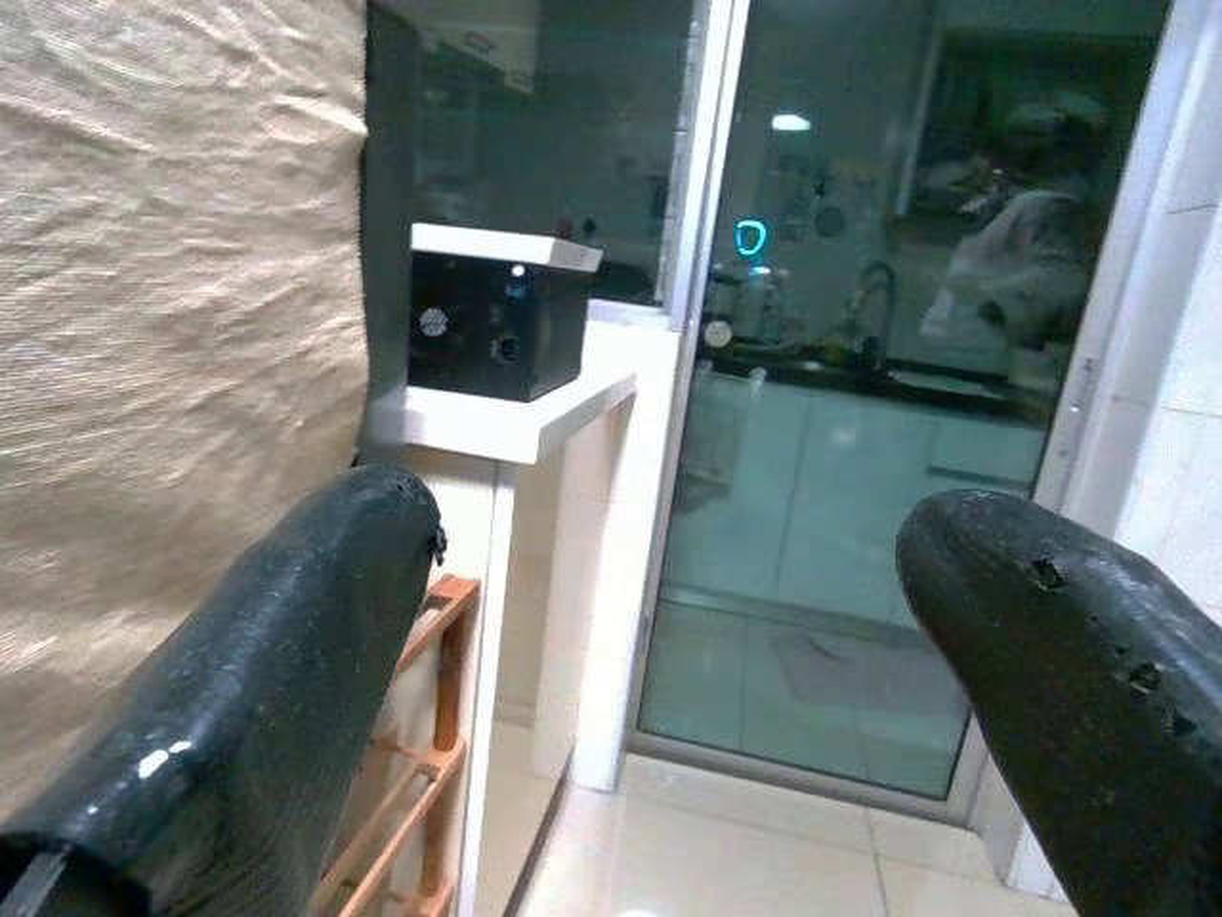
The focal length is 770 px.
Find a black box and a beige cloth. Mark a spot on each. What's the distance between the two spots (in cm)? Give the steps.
Black box: at (499, 297), depth ~ 75.3 cm
Beige cloth: at (184, 339), depth ~ 34.4 cm
Gap in the image plane ~ 12.7 cm
Depth gap = 75.3 - 34.4 = 40.9 cm
Total distance = sqrt(gap in the image plane**2 + depth gap**2) = sqrt(12.7**2 + 40.9**2) = 42.8 cm
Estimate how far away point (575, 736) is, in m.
1.192
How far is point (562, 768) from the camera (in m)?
1.141
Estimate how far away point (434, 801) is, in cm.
73.5
